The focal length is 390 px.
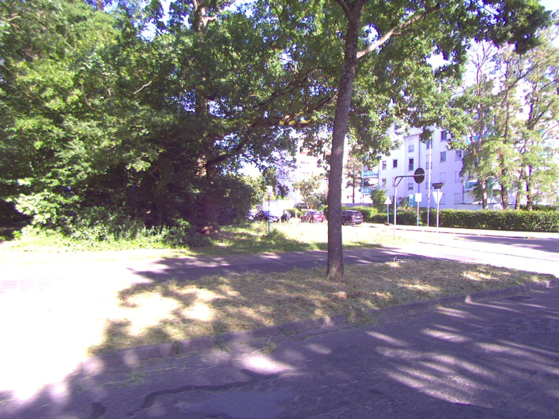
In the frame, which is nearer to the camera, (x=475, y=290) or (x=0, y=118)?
(x=475, y=290)

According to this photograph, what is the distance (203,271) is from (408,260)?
5.70 metres

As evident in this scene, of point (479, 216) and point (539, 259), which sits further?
point (479, 216)

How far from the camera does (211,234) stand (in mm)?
18414

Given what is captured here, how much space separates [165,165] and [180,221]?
7.71ft

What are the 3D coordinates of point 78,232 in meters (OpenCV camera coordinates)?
(-7.67, 0.85, 14.13)

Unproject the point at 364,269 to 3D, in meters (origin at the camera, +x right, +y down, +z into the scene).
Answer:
(1.90, 1.29, 8.87)

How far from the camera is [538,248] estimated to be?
17.3 m

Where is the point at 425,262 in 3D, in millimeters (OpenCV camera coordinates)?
(3732, 1315, 10280)

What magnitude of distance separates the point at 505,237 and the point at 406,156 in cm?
3931

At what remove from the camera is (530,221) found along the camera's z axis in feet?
103

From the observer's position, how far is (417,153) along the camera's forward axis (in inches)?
2296

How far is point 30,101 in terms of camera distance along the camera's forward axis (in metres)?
15.0

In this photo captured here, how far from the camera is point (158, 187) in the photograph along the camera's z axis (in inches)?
560

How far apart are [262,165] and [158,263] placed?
333 inches

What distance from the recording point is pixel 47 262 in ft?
28.7

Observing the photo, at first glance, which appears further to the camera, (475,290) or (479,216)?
(479,216)

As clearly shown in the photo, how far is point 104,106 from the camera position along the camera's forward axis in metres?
8.54

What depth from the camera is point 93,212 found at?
528 inches

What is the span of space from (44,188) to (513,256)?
56.8 feet

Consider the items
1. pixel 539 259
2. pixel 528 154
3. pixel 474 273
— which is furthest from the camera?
pixel 528 154

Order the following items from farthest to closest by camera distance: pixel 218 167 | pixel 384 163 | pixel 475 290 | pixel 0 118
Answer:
pixel 384 163
pixel 218 167
pixel 0 118
pixel 475 290

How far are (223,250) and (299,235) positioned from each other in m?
6.44
